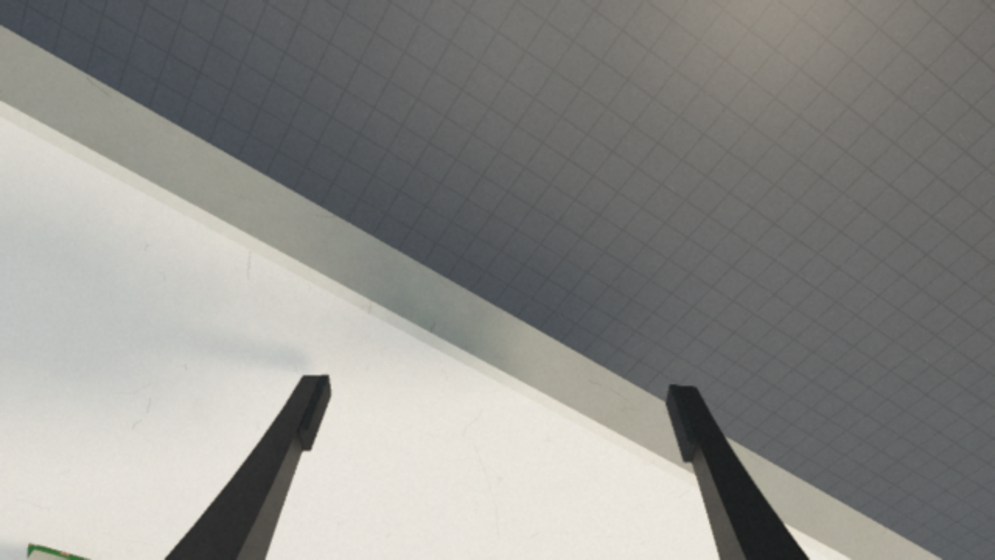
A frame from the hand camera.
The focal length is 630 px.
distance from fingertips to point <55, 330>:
106 mm
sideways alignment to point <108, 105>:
89 mm left
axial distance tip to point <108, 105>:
28 mm
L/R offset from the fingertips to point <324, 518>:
50 mm left
